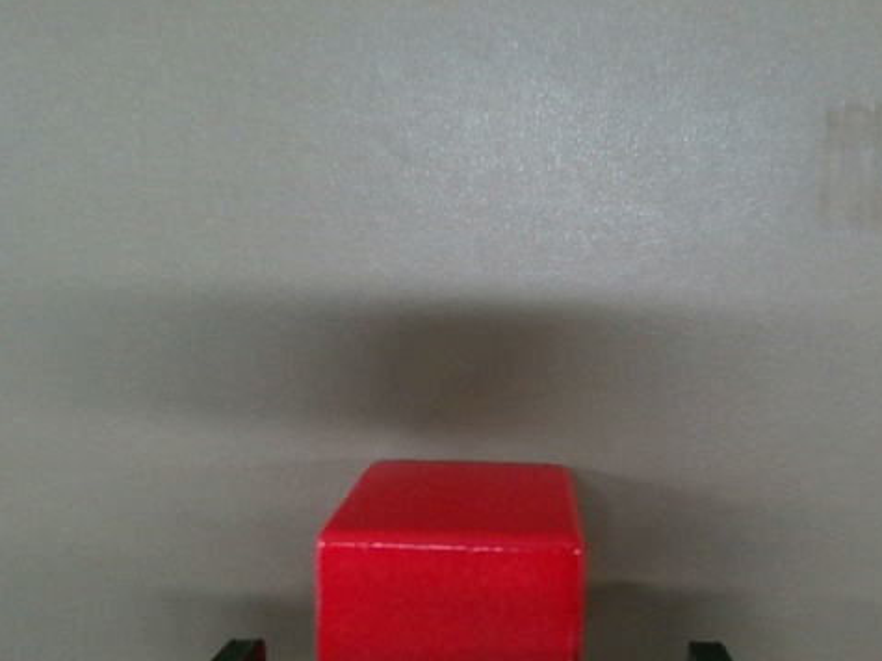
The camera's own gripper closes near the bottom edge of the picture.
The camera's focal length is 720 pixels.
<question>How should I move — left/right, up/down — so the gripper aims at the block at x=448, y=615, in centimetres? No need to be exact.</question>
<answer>0 centimeters to the left, then 2 centimeters up</answer>
